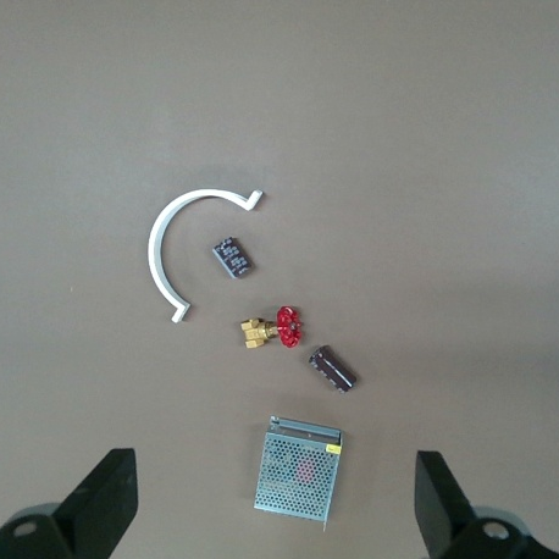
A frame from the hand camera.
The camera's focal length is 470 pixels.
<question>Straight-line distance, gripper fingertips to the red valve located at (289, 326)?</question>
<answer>41.7 centimetres</answer>
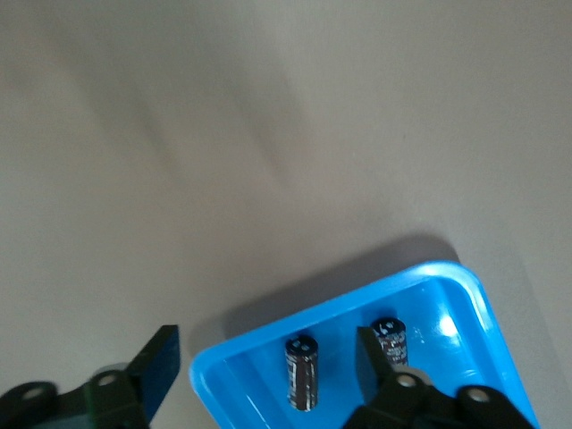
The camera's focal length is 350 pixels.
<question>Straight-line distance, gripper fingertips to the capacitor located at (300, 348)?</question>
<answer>14.8 centimetres</answer>
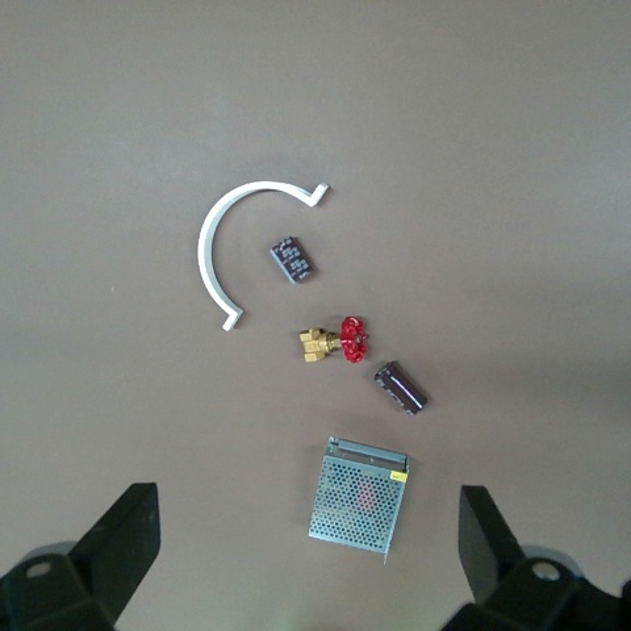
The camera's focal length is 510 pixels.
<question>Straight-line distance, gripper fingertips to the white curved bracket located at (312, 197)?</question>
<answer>43.1 centimetres</answer>
